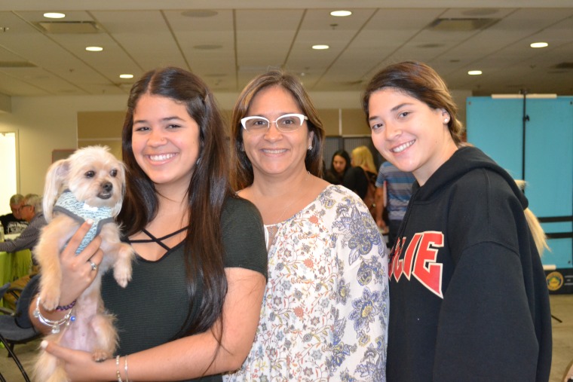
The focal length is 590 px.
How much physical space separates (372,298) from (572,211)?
6445 millimetres

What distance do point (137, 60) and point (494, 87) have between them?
8938 millimetres

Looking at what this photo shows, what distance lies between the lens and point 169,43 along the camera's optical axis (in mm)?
8867

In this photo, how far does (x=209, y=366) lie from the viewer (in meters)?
1.58

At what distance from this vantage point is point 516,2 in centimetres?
704

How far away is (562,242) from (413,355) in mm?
6767

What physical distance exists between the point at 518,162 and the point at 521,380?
20.5 feet

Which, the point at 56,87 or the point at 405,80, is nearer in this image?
the point at 405,80

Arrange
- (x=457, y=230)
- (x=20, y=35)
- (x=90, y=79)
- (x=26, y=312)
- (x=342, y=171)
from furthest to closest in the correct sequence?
(x=90, y=79)
(x=342, y=171)
(x=20, y=35)
(x=26, y=312)
(x=457, y=230)

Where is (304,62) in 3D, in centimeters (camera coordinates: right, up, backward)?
(33, 236, -1081)

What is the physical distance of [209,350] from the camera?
1.57 metres

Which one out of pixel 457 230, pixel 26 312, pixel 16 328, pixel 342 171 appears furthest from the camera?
pixel 342 171

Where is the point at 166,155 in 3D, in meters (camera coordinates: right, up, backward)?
(-0.36, 0.11, -1.74)

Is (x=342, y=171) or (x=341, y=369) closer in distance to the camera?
(x=341, y=369)

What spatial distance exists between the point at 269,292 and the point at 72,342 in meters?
0.70

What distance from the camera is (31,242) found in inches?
242

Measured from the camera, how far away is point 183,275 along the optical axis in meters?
1.65

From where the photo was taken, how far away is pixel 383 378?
1938mm

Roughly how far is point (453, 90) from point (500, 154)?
340 inches

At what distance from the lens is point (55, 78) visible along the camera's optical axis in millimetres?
12039

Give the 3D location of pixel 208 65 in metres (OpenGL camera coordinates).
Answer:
(-1.44, 2.33, -10.84)

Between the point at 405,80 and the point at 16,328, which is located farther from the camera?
the point at 16,328

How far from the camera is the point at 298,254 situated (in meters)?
1.99
